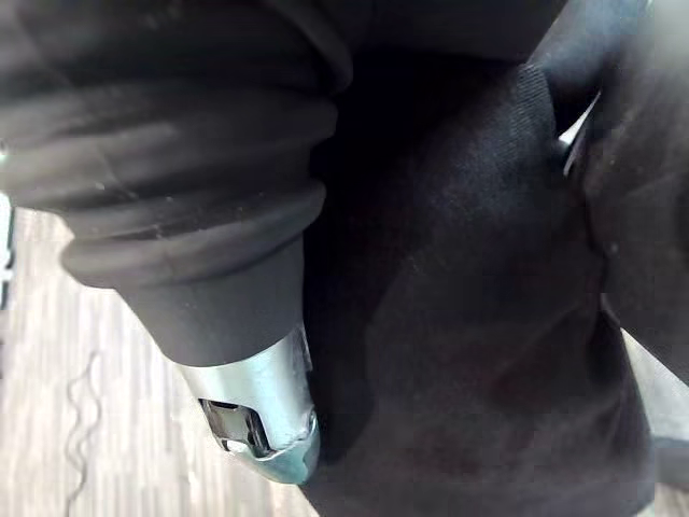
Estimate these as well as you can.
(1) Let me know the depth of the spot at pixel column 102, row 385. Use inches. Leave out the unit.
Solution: 43.6
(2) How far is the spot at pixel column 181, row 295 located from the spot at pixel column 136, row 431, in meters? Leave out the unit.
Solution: 1.207
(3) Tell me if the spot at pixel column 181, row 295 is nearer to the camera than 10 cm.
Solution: yep
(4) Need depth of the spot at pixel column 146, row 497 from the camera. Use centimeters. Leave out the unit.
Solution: 94.5
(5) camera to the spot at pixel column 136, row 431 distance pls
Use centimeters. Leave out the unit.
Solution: 99.9
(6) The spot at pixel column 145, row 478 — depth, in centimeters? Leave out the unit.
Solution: 95.6
